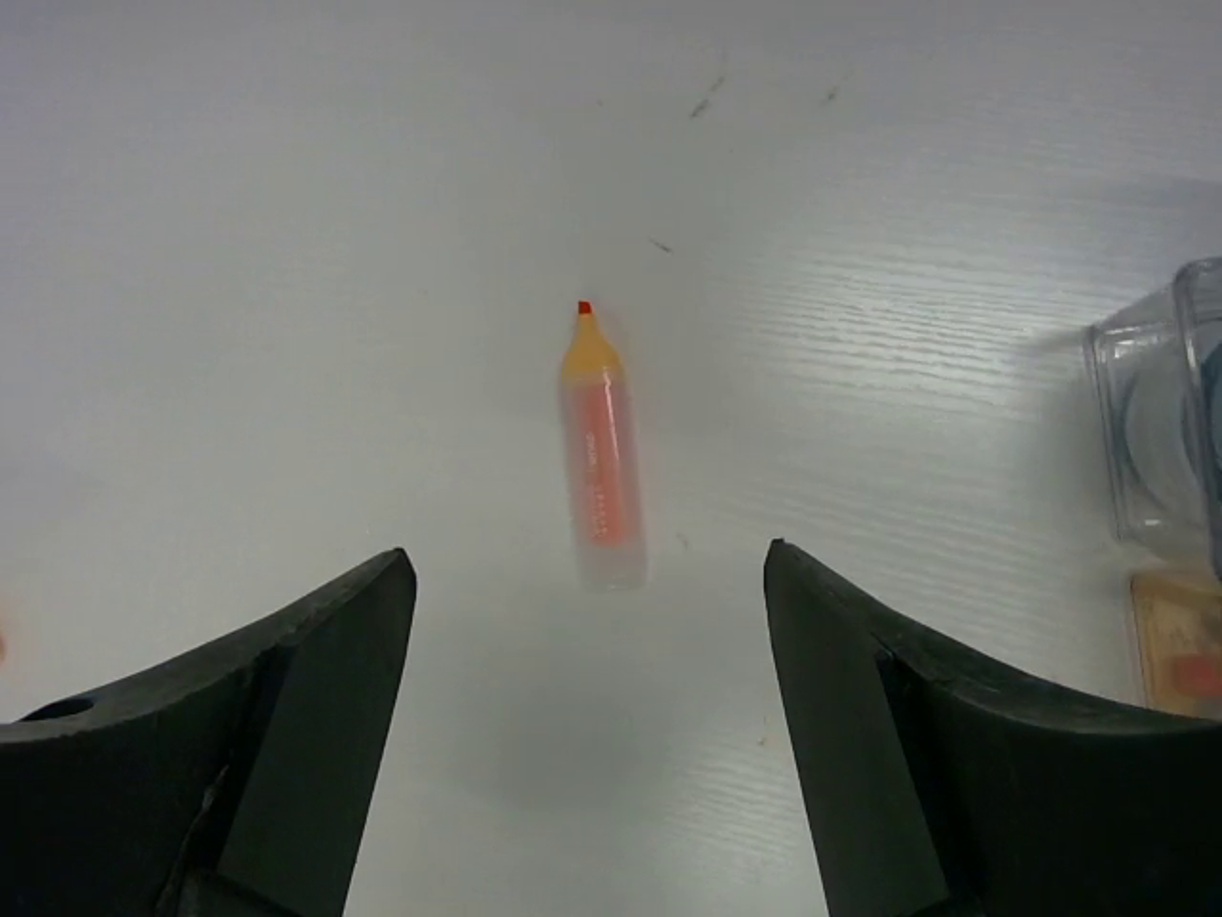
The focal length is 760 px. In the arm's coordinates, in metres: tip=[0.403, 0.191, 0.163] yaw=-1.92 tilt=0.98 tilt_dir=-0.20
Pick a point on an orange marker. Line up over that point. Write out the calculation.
Orange marker: pixel (604, 486)
Spot straight below the gripper: (682, 545)
Offset right in the image: about -0.028 m
Offset up in the image: about 0.023 m
Image right, in the arm's axes = (cos(yaw), sin(yaw)) = (cos(-1.92), sin(-1.92)) = (-0.342, -0.940)
Image up, in the arm's axes = (-sin(yaw), cos(yaw)) = (0.940, -0.342)
Move = offset right * image right + offset up * image up = -0.028 * (-0.342, -0.940) + 0.023 * (0.940, -0.342) = (0.031, 0.018) m
Goal = tip + move = (0.403, 0.191) + (0.031, 0.018) = (0.434, 0.209) m
Length of the move = sqrt(0.031^2 + 0.018^2) = 0.036 m
Already lined up (within 0.02 m)? 0.036 >= 0.02, so no
